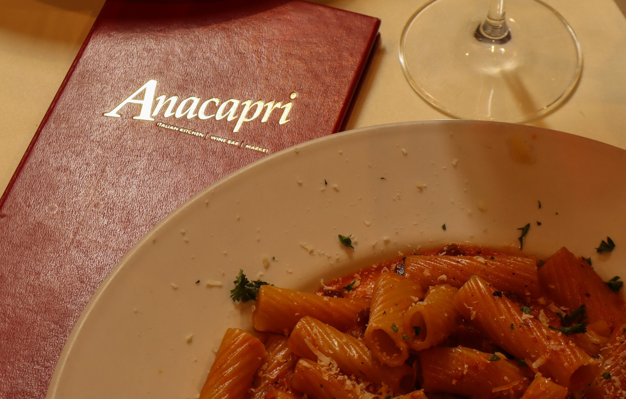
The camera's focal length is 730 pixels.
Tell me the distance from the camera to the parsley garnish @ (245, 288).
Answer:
0.237 m
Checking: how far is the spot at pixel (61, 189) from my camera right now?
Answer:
0.274 m
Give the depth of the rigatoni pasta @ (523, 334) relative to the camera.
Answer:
0.220 m
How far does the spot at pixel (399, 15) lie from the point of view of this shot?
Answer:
0.316 m
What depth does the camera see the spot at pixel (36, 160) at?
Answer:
0.280 m
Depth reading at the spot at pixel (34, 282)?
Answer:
0.257 m
